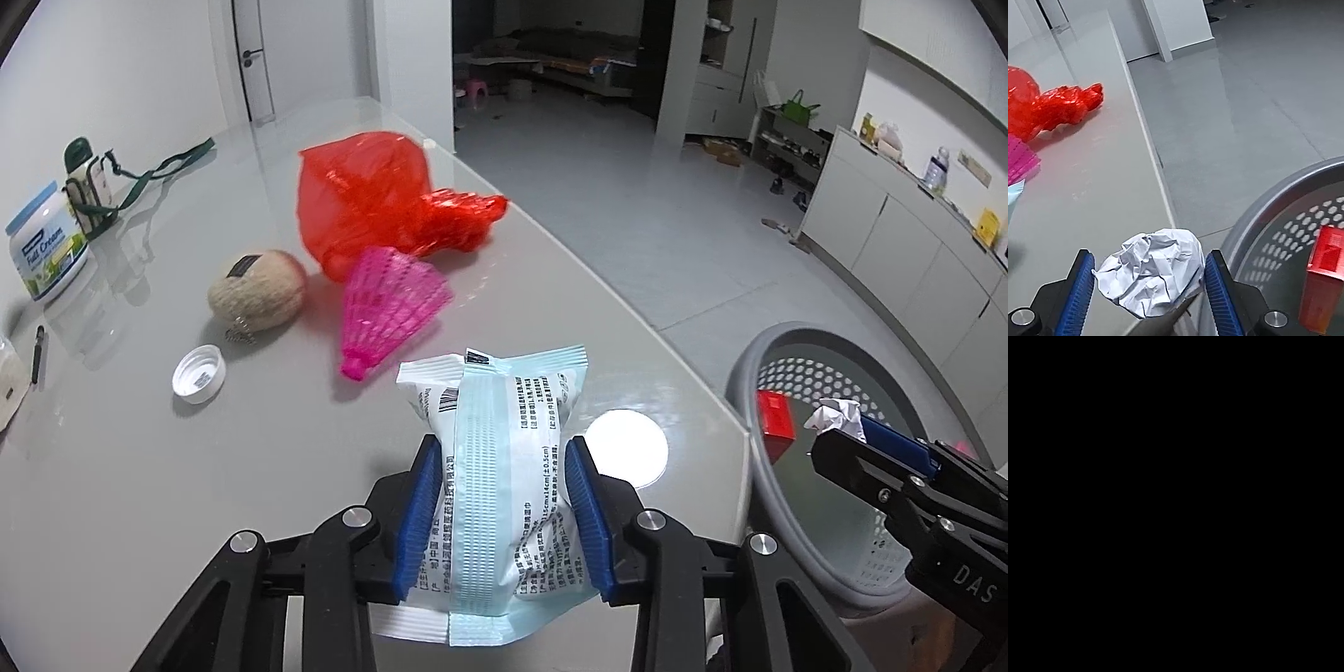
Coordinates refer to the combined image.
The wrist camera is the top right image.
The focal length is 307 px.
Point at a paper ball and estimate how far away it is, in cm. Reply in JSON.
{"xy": [1151, 271], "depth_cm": 10.9}
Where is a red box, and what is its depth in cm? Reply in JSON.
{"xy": [1327, 278], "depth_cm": 20.5}
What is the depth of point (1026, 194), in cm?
28.2
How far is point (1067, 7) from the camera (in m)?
2.14
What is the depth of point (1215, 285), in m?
0.10
